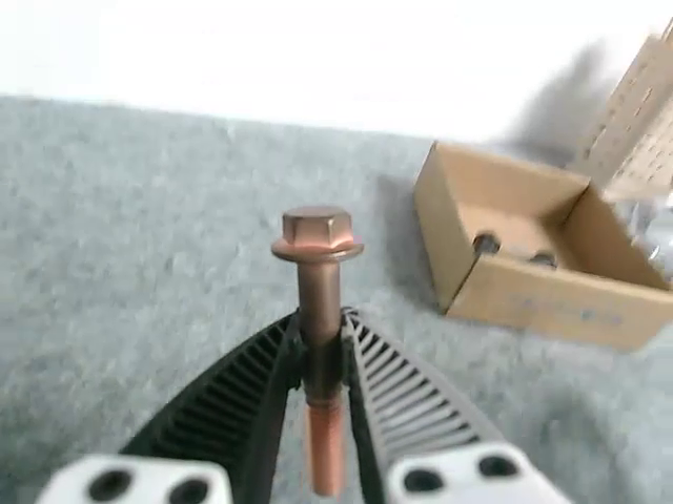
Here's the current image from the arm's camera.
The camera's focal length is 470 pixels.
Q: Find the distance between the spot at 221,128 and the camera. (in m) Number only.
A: 0.425
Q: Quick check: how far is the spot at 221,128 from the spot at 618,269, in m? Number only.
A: 0.350
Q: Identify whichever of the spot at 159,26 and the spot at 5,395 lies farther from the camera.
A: spot at 159,26
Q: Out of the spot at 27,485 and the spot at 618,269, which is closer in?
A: spot at 27,485
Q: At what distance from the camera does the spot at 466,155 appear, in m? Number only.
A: 0.390
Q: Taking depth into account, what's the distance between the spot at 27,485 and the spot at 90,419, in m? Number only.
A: 0.032
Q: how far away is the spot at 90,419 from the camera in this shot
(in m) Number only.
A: 0.198
